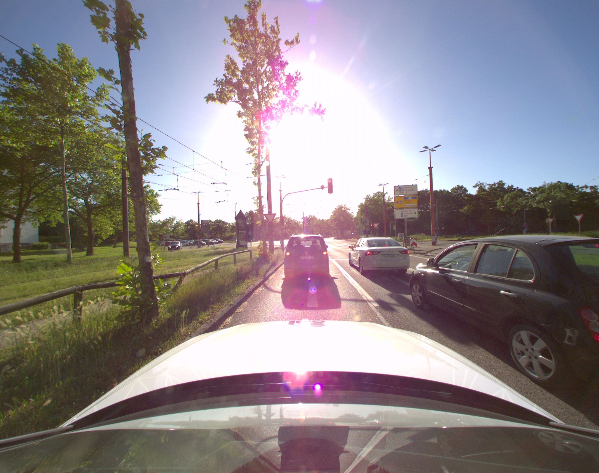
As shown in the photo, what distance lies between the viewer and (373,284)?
7018 mm

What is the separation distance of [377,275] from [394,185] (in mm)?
16505

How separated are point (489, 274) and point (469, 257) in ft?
1.10

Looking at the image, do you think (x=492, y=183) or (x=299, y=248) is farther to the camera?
(x=492, y=183)

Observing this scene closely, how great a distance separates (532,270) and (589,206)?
80.2 metres

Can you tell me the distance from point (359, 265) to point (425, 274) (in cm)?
488

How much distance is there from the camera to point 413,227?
70845 millimetres

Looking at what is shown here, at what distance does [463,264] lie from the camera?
3.52 metres

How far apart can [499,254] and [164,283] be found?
5.20m

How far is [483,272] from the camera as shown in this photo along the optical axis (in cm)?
325

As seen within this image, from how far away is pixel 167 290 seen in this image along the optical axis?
3891 mm

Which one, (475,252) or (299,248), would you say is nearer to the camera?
(475,252)

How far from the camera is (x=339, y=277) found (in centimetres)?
832

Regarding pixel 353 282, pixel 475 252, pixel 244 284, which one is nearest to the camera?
pixel 475 252

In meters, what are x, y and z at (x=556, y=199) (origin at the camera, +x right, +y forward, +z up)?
(35.65, 31.56, 4.96)

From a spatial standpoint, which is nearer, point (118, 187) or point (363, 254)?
point (363, 254)

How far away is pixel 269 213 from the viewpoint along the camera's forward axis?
14.7m

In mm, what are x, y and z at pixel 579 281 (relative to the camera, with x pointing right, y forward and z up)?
(2629, 2141, -437)

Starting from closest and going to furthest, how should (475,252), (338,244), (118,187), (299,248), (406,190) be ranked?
(475,252) → (299,248) → (406,190) → (118,187) → (338,244)

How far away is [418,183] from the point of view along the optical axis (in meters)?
21.7

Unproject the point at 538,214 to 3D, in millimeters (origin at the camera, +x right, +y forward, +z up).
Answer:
(57315, 54755, 4906)

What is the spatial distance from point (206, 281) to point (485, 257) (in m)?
5.90

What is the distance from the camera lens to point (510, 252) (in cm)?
277
